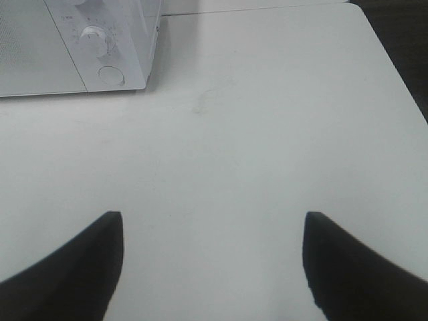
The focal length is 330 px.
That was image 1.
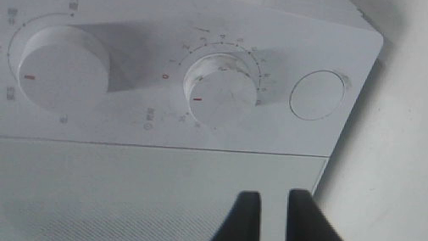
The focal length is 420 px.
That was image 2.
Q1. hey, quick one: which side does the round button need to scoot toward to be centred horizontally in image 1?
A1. right

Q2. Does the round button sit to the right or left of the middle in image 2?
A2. right

